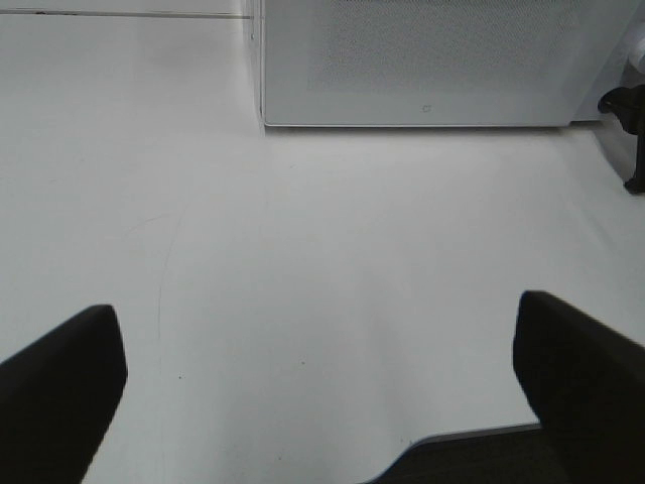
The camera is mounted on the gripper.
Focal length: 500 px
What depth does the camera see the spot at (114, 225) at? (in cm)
Roughly 45.0 centimetres from the viewpoint.
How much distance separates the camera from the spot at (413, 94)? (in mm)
The spot at (413, 94) sits about 522 millimetres away.
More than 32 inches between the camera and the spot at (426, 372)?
no
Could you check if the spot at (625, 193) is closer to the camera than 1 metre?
yes
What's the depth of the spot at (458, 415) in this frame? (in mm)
I'd say 357 millimetres.
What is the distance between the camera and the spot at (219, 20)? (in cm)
Depth: 70.1 centimetres.
